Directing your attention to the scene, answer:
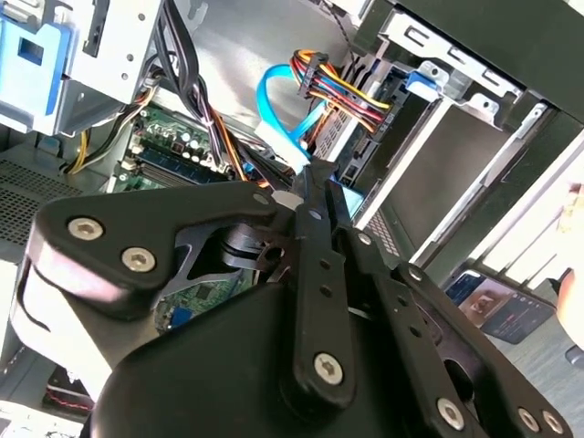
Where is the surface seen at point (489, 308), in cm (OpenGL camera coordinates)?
(25.9, -12.0, -46.6)

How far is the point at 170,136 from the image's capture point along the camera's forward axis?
0.346 metres

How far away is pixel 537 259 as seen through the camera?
0.442 m

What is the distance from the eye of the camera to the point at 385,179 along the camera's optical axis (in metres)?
0.224

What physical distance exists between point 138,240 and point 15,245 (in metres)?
0.246

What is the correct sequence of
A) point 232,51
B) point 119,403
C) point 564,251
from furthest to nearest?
1. point 564,251
2. point 232,51
3. point 119,403

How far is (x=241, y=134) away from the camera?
35.9cm

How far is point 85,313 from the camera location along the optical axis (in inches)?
2.61

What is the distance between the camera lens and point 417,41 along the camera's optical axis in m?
0.171

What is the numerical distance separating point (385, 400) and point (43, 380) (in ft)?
1.194

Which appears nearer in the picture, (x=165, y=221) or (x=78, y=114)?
(x=165, y=221)

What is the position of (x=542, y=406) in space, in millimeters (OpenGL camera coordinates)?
(59, -45, -84)

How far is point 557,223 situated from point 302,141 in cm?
32.3

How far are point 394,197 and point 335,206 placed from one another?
220mm

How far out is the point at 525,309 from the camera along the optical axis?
470 millimetres

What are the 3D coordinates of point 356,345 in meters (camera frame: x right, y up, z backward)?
(0.015, -0.029, -0.083)

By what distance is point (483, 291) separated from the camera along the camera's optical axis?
0.451 meters

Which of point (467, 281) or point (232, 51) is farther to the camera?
point (467, 281)

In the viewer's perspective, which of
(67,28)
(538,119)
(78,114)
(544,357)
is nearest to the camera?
(67,28)

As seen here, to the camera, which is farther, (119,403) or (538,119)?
(538,119)

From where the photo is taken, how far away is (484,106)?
0.196 meters

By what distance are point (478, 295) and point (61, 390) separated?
46.2 cm

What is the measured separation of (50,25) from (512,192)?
25.1 cm
